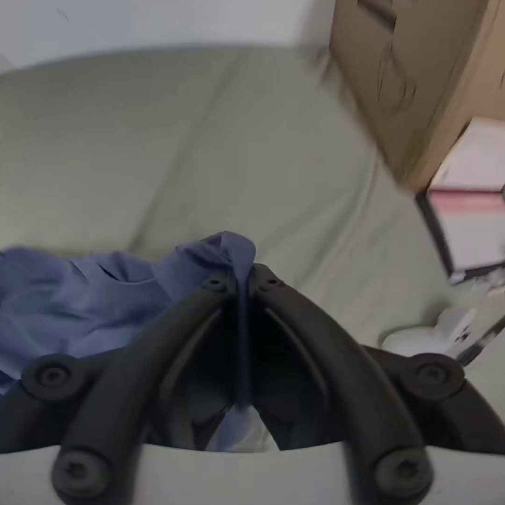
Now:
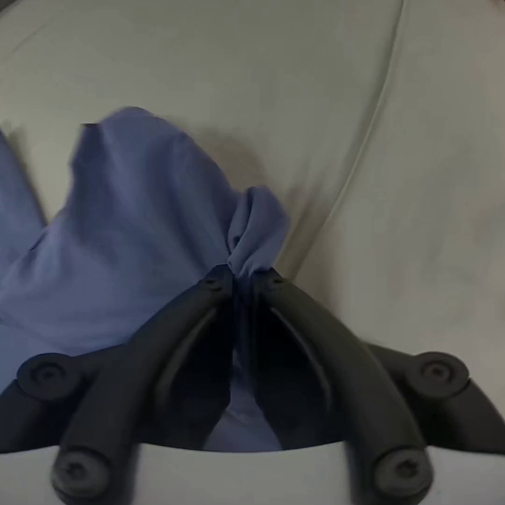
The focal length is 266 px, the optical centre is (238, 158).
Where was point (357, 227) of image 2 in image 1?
[140, 245]
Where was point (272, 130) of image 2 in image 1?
[112, 212]
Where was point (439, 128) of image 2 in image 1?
[191, 196]
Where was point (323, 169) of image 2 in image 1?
[129, 225]
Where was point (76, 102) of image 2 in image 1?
[30, 206]
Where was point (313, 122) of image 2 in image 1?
[129, 206]
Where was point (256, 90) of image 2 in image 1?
[107, 194]
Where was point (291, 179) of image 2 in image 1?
[117, 231]
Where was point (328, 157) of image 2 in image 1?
[132, 220]
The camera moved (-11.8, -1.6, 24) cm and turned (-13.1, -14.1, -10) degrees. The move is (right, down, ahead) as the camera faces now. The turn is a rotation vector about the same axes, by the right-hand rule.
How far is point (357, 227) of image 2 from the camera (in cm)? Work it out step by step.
In image 1: (140, 245)
Lens distortion: too large to triangulate
Depth ≈ 12.7 cm
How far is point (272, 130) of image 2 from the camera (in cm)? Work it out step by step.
In image 1: (112, 212)
Lens distortion: too large to triangulate
Depth ≈ 16.5 cm
